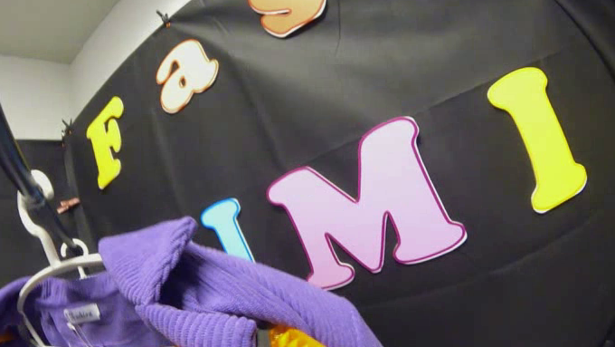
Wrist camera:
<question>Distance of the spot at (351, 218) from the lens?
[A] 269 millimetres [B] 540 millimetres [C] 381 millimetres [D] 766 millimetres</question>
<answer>B</answer>
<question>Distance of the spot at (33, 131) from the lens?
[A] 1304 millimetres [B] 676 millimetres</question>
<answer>A</answer>
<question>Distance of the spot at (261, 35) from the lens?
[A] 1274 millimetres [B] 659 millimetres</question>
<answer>B</answer>
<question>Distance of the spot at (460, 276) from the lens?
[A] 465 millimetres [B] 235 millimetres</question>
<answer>A</answer>
